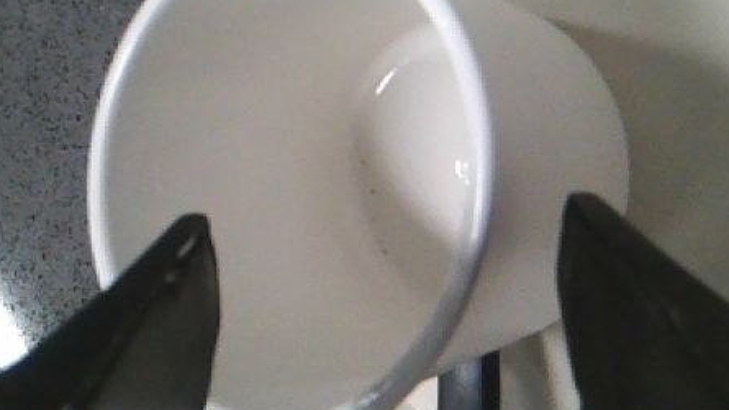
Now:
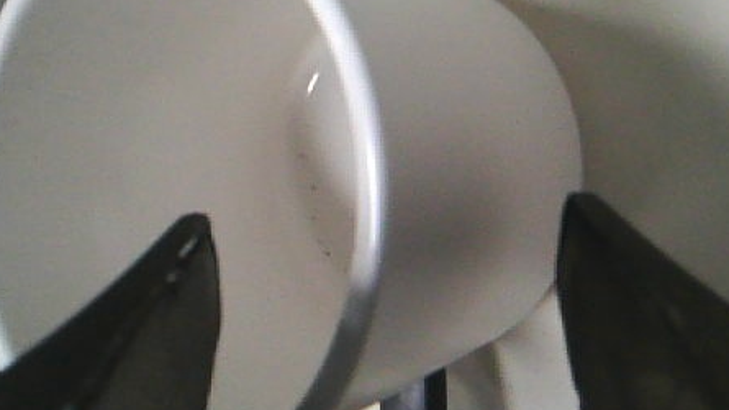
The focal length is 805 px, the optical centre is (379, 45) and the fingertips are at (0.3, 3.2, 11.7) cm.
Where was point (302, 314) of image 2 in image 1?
[366, 303]
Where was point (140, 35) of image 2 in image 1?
[246, 43]
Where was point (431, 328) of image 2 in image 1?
[496, 314]
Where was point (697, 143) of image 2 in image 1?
out of view
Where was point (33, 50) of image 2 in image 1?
[160, 52]
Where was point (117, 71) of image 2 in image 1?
[223, 75]
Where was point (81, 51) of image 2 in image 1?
[196, 56]
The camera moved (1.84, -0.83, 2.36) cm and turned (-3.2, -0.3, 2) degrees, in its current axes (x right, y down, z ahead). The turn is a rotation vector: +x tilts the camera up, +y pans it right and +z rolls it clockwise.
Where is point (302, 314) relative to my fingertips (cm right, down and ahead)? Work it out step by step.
In image 1: (366, 303)
Lens distortion: small
With the camera's turn undone = (366, 303) rotated by (3.2, 0.3, -2) degrees = (378, 254)
Disparity in x = 378 - 302 = 76 px
Pixels from centre = 378 - 379 = -1 px
Depth = (focal length * move right - pixels from centre * move ahead) / disparity = (805 * 1.84 - (-1) * 2.36) / 76 = (1481.2 - (-2.36)) / 76 = 1483.56 / 76 = 19.5 cm
Right of the camera = (x - centre x) * depth / focal length = (302 - 379) * 19.5 / 805 = -1.9 cm
Down from the camera = (y - centre y) * depth / focal length = (314 - 45) * 19.5 / 805 = 6.5 cm
Offset = (right, down, depth) - fingertips = (-1.9, 6.5, 19.5) - (0.3, 3.2, 11.7) = (-2.2, 3.3, 7.8) cm
Between the fingers? no
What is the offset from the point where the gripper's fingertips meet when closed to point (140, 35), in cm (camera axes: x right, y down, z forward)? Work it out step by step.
In image 1: (246, 43)
Lens distortion: small
With the camera's turn undone = (246, 43) rotated by (3.2, 0.3, -2) degrees = (249, 3)
Disparity in x = 249 - 140 = 109 px
Pixels from centre = 249 - 379 = -130 px
Depth = (focal length * move right - pixels from centre * move ahead) / disparity = (805 * 1.84 - (-130) * 2.36) / 109 = (1481.2 - (-306.8)) / 109 = 1788 / 109 = 16.4 cm
Right of the camera = (x - centre x) * depth / focal length = (140 - 379) * 16.4 / 805 = -4.9 cm
Down from the camera = (y - centre y) * depth / focal length = (35 - 45) * 16.4 / 805 = -0.2 cm
Offset = (right, down, depth) - fingertips = (-4.9, -0.2, 16.4) - (0.3, 3.2, 11.7) = (-5.2, -3.4, 4.7) cm
Between the fingers? no
